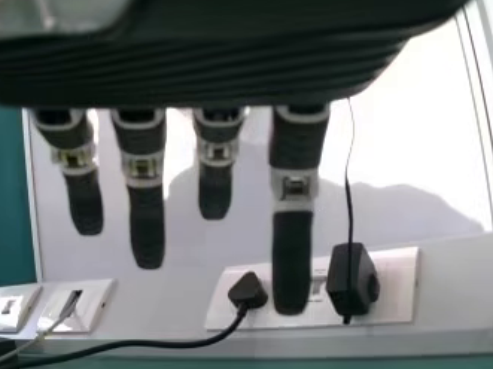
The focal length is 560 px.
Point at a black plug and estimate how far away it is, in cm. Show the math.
Location: (249, 295)
Edges: (236, 307), (262, 282)
Apparent size = sqrt((262 - 236)^2 + (307 - 282)^2) = 36 px
Physical size: about 3.8 cm
Depth = focal length * physical size / apparent size = 560 * 3.8 / 36 = 59.1 cm
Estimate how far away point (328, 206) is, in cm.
60.0
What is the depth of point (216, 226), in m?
0.685
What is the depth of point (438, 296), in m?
0.459
